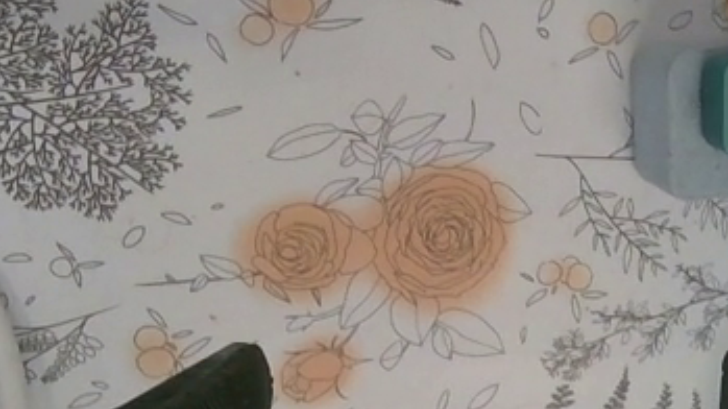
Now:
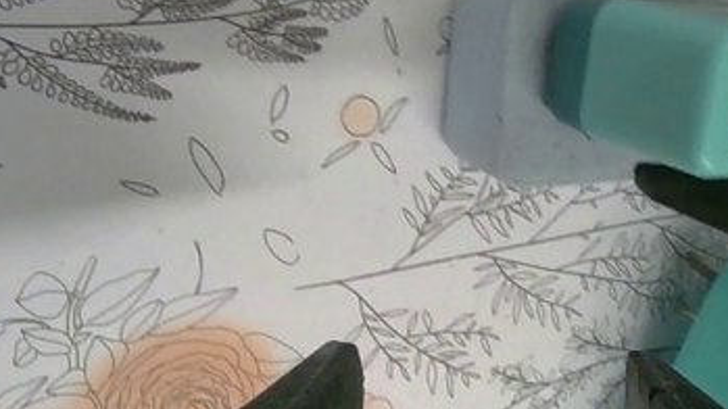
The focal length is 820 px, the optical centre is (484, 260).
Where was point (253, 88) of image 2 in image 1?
out of view
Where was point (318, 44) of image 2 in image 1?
out of view
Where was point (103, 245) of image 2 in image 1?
[412, 89]
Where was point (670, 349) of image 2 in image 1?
out of view
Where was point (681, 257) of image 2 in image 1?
out of view
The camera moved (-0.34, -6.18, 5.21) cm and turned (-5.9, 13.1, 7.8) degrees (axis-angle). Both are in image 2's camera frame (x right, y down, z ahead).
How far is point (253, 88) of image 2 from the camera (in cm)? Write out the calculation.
Same point in image 1: out of view, so can't triangulate
Depth ≈ 16.8 cm
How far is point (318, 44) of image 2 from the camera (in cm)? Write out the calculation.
Same point in image 1: out of view, so can't triangulate
Depth ≈ 17.2 cm
